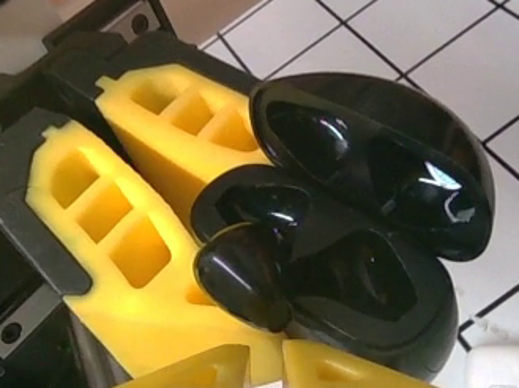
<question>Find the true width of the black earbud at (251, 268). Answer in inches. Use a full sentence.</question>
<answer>The black earbud at (251, 268) measures 0.4 in across.</answer>
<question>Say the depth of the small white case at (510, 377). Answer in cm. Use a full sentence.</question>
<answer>From the viewpoint of this photo, the small white case at (510, 377) is 35.0 cm away.</answer>
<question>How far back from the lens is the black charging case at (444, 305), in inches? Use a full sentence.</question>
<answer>In camera coordinates, the black charging case at (444, 305) has a depth of 3.5 in.</answer>
